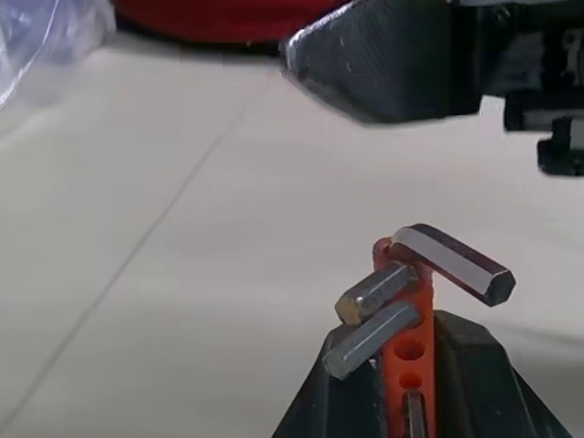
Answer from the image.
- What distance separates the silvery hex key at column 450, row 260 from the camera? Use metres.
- Approx. 0.078 m
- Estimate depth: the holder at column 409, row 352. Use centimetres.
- Approx. 8.0 cm
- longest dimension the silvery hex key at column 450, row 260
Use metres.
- Approx. 0.020 m
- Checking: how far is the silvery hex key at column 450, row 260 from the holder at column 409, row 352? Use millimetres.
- Approx. 15 mm
